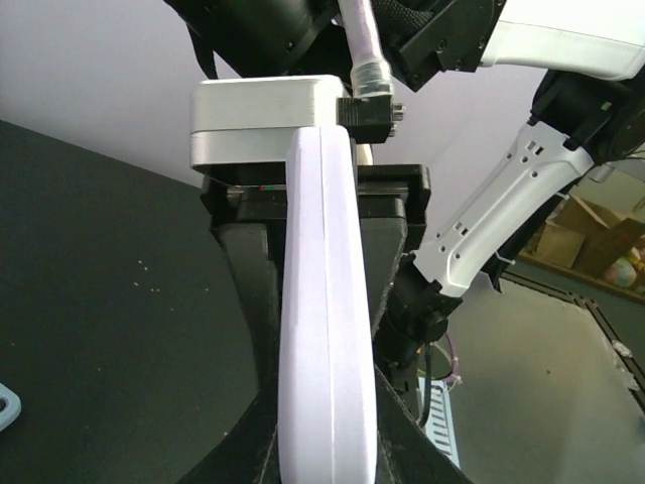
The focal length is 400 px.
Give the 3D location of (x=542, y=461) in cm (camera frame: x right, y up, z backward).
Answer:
(27.6, -27.3, -49.4)

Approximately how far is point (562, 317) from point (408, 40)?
78.4 centimetres

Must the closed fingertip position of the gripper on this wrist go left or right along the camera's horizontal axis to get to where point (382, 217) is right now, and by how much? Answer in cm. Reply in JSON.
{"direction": "right", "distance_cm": 2.3}

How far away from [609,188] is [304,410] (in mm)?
3373

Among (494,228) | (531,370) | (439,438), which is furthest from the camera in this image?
(531,370)

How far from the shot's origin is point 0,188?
0.538 meters

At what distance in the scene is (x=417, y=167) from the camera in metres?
0.170

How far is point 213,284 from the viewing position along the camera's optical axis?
537 millimetres

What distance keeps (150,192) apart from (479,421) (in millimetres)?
595

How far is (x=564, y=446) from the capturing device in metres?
0.526

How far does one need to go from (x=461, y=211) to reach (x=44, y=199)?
555 mm

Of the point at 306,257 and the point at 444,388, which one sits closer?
the point at 306,257

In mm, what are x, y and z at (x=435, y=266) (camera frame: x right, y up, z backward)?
(124, -24, -438)

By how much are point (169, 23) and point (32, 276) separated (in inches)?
16.92

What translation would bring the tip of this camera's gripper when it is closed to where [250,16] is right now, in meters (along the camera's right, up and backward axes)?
(-0.032, 0.130, -0.072)

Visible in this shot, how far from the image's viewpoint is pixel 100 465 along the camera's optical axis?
0.332 m

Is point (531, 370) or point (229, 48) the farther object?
point (531, 370)

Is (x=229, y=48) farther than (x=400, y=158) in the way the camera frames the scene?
No

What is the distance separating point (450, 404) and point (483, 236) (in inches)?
9.55

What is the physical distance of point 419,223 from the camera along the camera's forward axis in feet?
0.650

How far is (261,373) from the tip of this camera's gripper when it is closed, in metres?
0.066

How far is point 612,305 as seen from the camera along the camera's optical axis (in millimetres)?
2857

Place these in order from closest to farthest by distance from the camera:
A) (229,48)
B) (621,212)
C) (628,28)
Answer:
(229,48) < (628,28) < (621,212)

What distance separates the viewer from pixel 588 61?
0.289 meters

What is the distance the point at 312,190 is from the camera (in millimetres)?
87

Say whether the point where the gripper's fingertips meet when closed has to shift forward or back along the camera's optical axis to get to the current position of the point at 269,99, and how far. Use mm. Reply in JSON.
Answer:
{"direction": "forward", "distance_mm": 18}

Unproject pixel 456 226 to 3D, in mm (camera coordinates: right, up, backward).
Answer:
(144, 20, -430)
